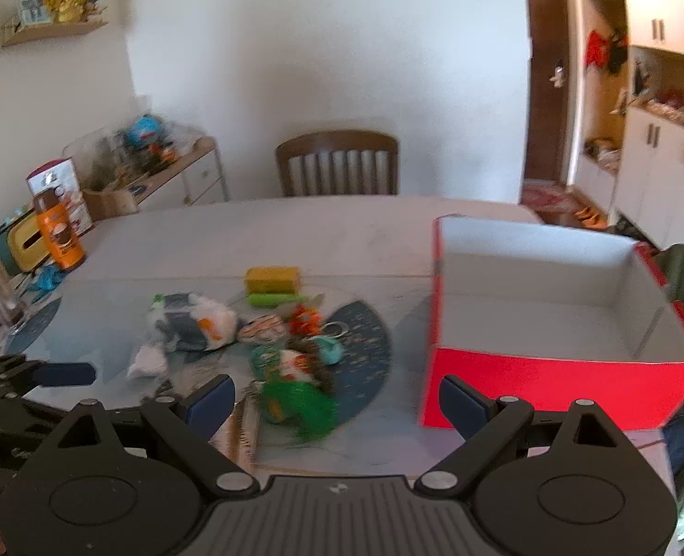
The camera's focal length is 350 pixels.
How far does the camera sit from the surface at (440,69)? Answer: 1095 mm
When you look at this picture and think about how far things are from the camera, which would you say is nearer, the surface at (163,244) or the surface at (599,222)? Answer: the surface at (163,244)
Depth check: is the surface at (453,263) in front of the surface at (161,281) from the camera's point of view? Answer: yes
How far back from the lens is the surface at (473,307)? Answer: 414 mm
